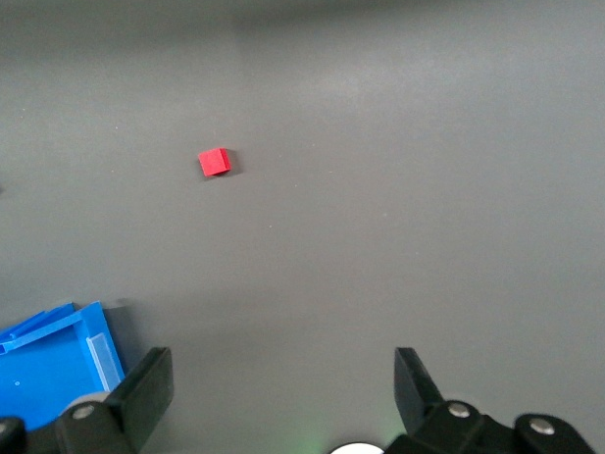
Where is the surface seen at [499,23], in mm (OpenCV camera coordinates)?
(302, -313, 579)

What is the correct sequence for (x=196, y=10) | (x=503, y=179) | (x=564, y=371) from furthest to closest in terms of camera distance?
(x=564, y=371) > (x=503, y=179) > (x=196, y=10)

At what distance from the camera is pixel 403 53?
58.5 centimetres

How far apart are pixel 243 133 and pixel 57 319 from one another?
422mm

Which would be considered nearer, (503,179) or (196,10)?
(196,10)

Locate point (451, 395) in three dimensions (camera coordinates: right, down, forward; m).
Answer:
(0.270, 0.306, 0.684)

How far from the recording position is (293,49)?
1.913ft

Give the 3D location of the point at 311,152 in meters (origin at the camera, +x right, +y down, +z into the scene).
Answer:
(0.014, -0.119, 0.609)

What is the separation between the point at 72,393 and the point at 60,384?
26 mm

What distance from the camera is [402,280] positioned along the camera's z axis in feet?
2.121

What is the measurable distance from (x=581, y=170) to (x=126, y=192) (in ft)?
2.450

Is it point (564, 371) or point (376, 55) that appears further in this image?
point (564, 371)

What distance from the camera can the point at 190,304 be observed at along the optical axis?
65.1 cm

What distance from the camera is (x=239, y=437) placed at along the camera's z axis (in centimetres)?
69.5

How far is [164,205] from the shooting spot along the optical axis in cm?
62.3

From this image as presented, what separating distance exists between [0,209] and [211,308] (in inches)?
15.25

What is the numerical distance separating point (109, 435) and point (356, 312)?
0.589 meters

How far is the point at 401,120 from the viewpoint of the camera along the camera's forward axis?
1.974 ft

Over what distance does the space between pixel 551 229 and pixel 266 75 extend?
53.4 centimetres

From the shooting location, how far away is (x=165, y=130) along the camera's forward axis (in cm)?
60.3

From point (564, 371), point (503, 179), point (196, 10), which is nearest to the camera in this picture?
point (196, 10)

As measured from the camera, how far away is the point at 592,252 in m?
0.639

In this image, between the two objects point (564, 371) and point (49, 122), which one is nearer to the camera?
point (49, 122)
